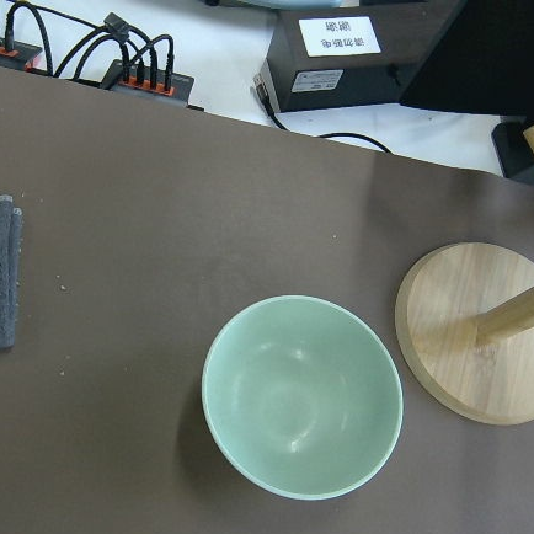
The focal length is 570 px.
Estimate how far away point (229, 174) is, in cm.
49.1
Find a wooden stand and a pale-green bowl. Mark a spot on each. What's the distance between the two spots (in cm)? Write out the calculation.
Wooden stand: pixel (489, 335), depth: about 43.8 cm
Pale-green bowl: pixel (303, 390), depth: about 41.9 cm
Offset in the image plane: about 15.2 cm
Depth offset = 43.8 - 41.9 = 1.9 cm
Distance = sqrt(offset in the image plane^2 + depth offset^2) = sqrt(15.2^2 + 1.9^2) = 15.3 cm
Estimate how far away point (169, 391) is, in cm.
42.2
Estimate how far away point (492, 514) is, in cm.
41.3
